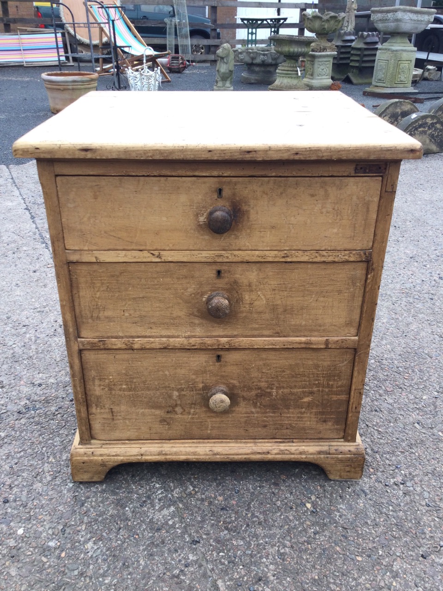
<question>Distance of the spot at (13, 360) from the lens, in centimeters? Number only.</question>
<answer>199.7</answer>
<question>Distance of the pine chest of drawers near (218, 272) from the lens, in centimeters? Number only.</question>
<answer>160.3</answer>
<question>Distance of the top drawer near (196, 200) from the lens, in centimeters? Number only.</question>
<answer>155.6</answer>
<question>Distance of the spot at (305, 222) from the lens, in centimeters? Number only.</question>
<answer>157.2</answer>
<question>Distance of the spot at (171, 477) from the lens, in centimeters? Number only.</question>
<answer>173.2</answer>
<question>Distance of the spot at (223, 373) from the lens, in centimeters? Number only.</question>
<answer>166.9</answer>
